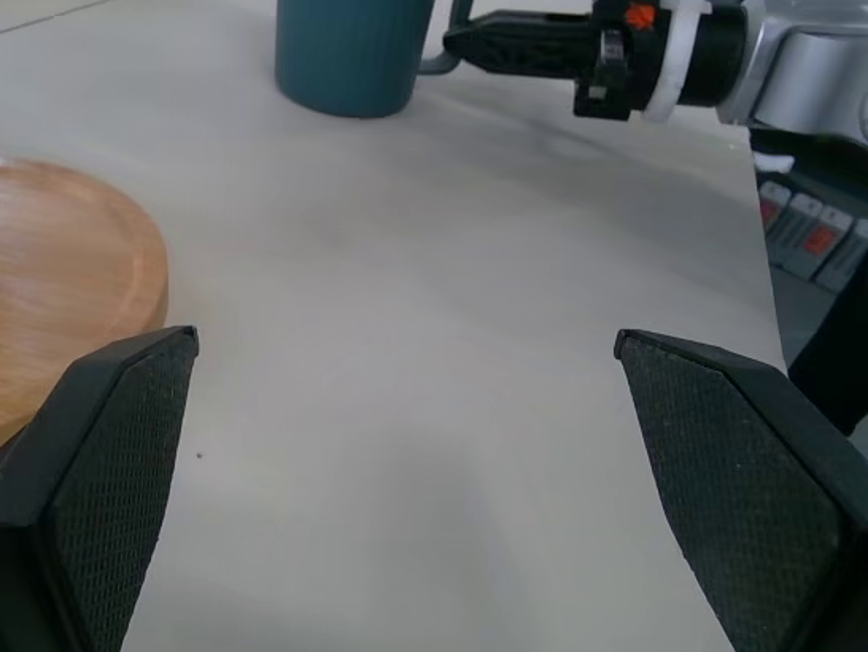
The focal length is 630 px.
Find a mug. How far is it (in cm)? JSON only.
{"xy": [360, 5], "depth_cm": 26.8}
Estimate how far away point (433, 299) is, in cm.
21.7
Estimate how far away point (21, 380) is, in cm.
15.7
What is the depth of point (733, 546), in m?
0.073
